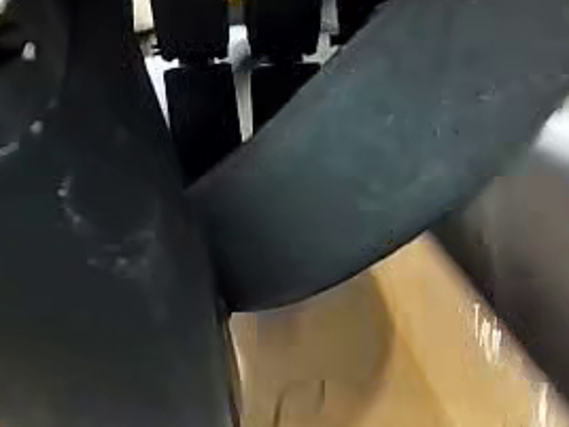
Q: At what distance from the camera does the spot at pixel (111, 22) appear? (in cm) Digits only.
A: 6.2
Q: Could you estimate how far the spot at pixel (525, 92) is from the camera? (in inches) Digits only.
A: 3.0
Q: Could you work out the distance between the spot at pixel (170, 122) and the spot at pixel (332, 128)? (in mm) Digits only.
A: 50
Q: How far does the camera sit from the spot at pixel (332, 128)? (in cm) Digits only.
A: 7.7
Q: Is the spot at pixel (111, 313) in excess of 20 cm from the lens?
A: No.
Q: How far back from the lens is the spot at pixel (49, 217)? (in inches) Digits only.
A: 2.4
